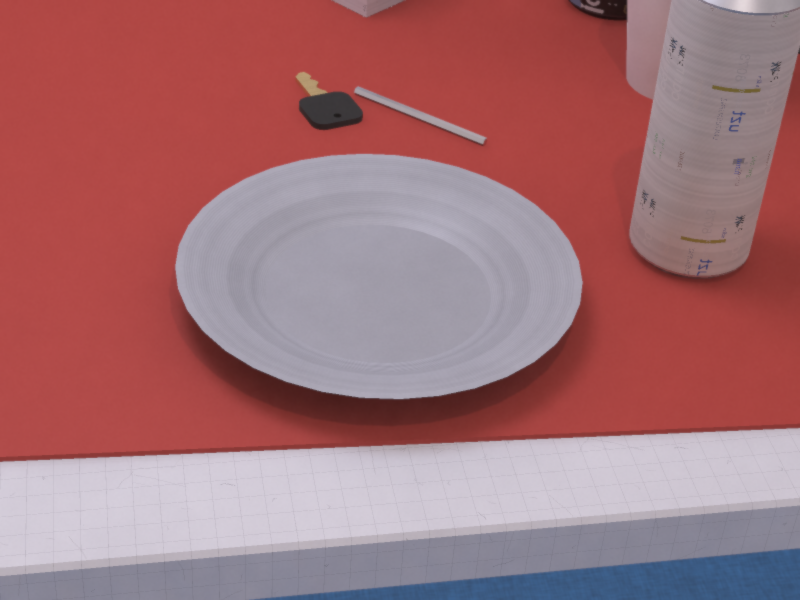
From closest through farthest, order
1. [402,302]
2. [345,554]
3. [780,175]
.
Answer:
1. [345,554]
2. [402,302]
3. [780,175]

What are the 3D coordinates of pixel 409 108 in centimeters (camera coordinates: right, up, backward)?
(0.5, 9.4, -76.5)

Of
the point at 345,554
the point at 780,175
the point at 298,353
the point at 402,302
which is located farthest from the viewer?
the point at 780,175

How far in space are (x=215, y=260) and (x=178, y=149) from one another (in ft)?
0.353

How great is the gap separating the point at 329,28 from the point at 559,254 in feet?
0.796

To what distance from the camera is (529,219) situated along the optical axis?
674mm

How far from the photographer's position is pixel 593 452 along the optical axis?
1.926 feet

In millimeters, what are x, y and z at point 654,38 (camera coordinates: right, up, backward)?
(126, 129, -770)

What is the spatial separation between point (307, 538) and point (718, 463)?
16.0 centimetres

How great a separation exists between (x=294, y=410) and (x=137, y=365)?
0.066m

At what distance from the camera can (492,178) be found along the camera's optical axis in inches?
28.62

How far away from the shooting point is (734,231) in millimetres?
657

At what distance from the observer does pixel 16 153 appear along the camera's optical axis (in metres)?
0.720

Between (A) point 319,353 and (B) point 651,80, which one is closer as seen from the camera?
(A) point 319,353

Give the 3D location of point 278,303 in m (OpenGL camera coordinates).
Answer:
(-0.050, -0.001, -0.637)

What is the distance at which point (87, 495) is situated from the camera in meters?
0.554

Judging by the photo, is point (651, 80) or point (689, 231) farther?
point (651, 80)

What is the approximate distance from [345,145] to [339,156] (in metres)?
0.041

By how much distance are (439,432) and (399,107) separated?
0.231 m

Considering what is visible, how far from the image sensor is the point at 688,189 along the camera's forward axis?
2.111 ft

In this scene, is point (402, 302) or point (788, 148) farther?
point (788, 148)

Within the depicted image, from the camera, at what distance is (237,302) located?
2.052ft

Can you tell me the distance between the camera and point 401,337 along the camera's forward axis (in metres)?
0.624
